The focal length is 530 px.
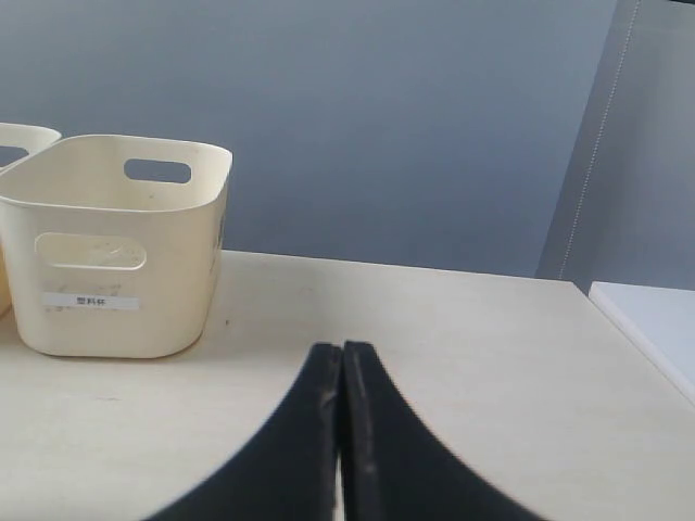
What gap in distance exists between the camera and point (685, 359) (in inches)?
21.07

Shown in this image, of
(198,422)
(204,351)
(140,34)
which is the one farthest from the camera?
(140,34)

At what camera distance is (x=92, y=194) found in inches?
23.76

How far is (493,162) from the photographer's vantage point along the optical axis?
3.162 feet

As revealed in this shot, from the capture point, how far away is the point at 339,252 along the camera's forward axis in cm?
101.9

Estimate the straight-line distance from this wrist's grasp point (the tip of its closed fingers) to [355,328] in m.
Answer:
0.429

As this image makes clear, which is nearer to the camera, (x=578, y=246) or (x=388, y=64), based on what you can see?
(x=388, y=64)

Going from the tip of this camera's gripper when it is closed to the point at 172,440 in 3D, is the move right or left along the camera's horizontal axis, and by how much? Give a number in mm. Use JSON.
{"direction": "left", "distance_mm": 123}

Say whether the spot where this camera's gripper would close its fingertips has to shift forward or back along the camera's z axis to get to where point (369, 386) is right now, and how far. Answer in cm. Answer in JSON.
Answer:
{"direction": "back", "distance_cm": 2.6}

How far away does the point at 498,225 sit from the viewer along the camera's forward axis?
1.015m

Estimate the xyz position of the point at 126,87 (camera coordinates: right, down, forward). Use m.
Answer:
(-0.357, -0.244, 0.877)

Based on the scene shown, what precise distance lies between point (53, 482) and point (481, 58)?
820mm

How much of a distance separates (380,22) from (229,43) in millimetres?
244

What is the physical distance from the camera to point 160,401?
0.419m

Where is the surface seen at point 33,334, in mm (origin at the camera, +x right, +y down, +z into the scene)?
(-259, 81, 447)

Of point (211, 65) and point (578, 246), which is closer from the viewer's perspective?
point (211, 65)

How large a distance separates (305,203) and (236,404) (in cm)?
58.4

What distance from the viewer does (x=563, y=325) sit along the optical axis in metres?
0.598

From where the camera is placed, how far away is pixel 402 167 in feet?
3.144

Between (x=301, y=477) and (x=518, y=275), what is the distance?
1052 mm

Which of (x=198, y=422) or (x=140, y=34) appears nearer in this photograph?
(x=198, y=422)

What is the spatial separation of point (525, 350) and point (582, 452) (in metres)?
0.135

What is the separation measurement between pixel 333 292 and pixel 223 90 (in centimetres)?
45.4

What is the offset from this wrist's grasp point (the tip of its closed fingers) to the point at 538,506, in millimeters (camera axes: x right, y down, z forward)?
(130, 149, 243)

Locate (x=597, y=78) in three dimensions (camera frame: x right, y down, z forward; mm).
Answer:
(423, -266, 907)

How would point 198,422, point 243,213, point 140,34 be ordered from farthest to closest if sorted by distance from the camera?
point 243,213 → point 140,34 → point 198,422

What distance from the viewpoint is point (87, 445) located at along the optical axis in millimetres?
372
